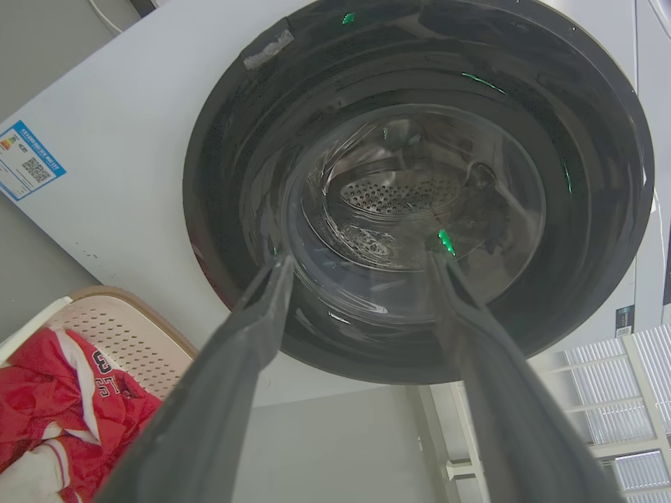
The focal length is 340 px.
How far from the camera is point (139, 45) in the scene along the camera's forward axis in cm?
32.4

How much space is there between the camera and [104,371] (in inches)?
19.09

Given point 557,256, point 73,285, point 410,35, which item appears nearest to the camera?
point 410,35

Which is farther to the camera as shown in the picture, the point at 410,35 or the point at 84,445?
the point at 84,445

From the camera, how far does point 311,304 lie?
1.585 feet

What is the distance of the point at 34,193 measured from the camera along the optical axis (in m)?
0.451

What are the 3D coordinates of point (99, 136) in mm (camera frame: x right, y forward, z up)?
(-259, 388, 127)

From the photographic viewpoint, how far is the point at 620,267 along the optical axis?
1.161 ft

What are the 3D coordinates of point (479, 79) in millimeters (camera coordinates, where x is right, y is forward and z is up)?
(126, 284, 151)

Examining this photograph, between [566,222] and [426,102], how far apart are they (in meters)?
0.205

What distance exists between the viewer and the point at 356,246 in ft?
1.601

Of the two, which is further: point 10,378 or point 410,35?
point 10,378

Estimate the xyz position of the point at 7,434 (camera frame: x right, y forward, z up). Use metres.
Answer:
(-0.334, 0.360, -0.186)

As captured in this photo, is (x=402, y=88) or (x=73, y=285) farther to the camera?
(x=73, y=285)

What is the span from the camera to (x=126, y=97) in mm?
357

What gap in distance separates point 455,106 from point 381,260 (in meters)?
0.246

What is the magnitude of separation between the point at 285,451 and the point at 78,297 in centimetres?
63.8

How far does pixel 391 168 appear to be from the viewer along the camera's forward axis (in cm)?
40.3

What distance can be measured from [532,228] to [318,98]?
28.1 centimetres

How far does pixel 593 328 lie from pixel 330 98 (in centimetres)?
50.4

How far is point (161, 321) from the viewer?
18.93 inches

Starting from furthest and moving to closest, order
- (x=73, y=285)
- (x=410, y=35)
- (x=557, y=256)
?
(x=73, y=285)
(x=557, y=256)
(x=410, y=35)

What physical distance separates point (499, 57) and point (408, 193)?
0.187 meters
